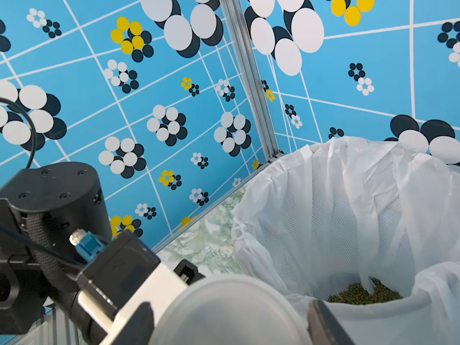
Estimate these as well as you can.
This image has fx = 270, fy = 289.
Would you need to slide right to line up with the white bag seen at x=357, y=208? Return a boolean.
true
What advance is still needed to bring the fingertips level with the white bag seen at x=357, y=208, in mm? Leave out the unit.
270
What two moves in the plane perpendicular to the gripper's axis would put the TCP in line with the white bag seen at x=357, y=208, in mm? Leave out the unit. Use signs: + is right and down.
(199, 146)
